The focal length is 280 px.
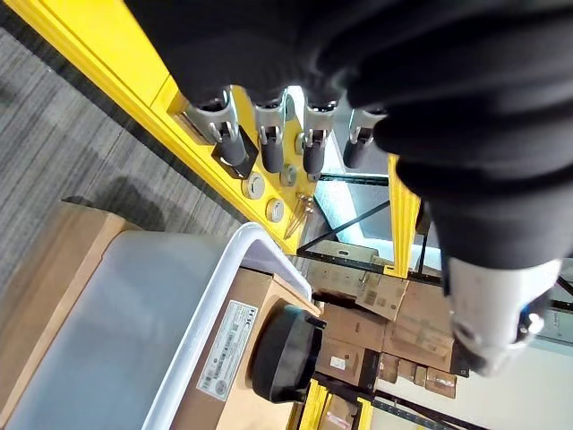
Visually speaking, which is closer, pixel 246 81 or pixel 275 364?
pixel 246 81

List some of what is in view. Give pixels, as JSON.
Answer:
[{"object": "box wall", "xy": [152, 331]}]

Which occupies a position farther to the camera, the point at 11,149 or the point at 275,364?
the point at 11,149

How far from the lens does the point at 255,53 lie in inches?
2.74

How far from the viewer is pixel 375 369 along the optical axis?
195.4 centimetres

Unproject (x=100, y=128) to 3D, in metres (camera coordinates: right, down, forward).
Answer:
(-0.455, -0.245, 0.662)

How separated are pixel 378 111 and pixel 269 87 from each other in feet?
0.192

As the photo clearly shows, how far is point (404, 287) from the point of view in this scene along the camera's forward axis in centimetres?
171.1

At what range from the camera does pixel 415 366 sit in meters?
1.962

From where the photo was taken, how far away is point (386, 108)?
0.216ft

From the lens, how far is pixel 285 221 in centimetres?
111.1

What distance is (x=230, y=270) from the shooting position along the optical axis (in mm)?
434

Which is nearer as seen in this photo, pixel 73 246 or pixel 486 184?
pixel 486 184

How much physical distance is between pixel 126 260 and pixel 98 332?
5.20 inches

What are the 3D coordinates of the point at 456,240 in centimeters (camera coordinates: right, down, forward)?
(4.2, 0.2, 7.4)

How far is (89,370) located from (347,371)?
6.080 ft

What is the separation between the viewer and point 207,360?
413mm

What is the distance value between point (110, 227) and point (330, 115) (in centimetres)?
58.0
